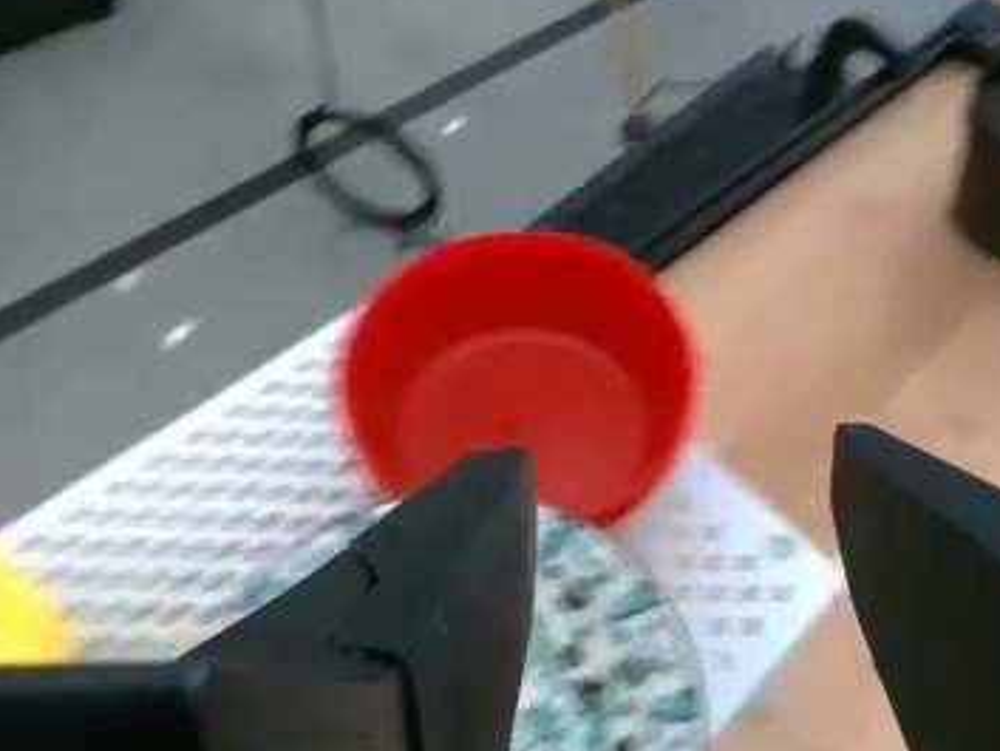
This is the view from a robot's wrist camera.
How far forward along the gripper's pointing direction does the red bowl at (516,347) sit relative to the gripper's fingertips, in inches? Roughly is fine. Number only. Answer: 9
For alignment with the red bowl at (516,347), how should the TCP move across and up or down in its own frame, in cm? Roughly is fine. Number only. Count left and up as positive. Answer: 4, -9
